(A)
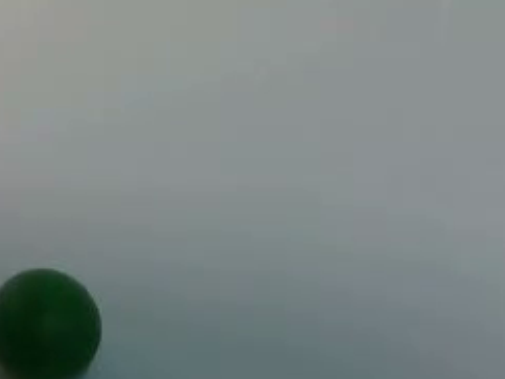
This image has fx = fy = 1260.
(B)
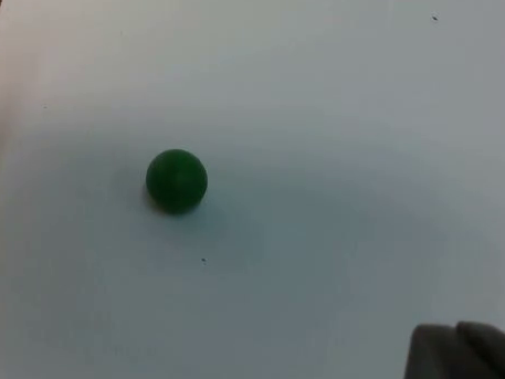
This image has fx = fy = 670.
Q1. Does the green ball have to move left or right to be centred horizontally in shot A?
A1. right

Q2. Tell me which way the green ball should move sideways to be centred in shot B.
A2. right

